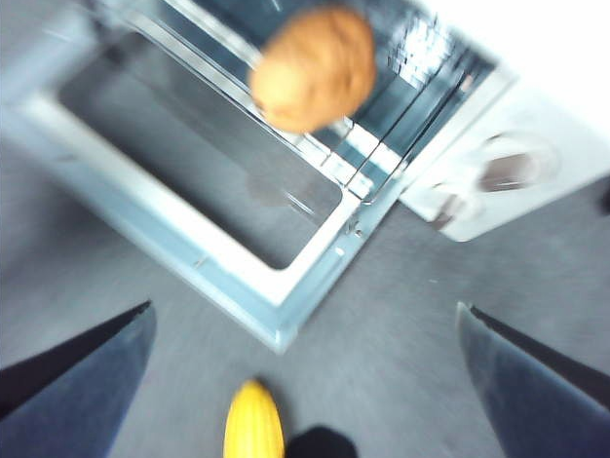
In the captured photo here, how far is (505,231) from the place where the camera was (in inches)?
15.62

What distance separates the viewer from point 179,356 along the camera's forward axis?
0.096 metres

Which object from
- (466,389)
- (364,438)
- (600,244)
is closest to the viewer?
(466,389)

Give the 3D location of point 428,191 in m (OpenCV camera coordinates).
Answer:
(0.090, -0.027, 0.318)

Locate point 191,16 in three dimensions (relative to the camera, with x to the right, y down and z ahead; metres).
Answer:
(-0.089, -0.167, 0.347)

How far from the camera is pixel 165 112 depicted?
0.380m

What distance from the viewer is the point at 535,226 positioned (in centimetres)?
40.2

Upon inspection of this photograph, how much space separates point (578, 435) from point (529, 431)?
0.038ft

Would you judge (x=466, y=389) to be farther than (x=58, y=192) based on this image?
No

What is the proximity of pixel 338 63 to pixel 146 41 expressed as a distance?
0.218m

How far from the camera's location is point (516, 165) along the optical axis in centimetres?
23.4

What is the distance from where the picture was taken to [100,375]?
0.264 feet

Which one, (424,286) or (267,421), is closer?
(267,421)

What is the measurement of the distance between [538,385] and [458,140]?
20.5 centimetres

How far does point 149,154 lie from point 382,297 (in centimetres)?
22.9

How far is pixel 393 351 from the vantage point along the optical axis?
359 millimetres

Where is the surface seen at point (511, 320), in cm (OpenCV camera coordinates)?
(17.9, 7.9, 37.9)

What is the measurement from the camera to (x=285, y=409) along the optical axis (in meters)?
0.338

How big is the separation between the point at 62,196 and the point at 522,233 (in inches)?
15.53

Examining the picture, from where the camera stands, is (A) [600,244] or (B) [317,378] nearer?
(B) [317,378]

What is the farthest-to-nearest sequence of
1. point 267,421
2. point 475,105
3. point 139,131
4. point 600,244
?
1. point 600,244
2. point 139,131
3. point 267,421
4. point 475,105

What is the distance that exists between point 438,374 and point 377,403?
270 mm

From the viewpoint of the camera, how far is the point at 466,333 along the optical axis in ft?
0.338
